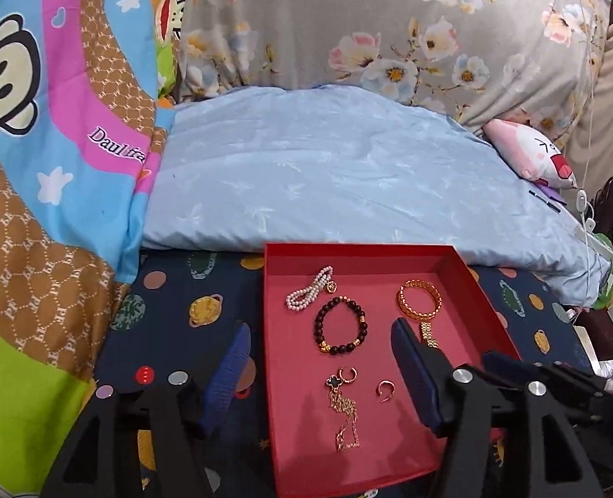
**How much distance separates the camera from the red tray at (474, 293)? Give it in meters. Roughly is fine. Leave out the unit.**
0.27

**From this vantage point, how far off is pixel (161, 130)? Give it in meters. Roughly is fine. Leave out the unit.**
0.47

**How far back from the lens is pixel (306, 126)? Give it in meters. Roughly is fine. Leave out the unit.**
0.66

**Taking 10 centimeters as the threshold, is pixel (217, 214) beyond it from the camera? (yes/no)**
yes

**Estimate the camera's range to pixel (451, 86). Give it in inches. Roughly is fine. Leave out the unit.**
33

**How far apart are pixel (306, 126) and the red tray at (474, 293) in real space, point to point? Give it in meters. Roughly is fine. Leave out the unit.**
0.57

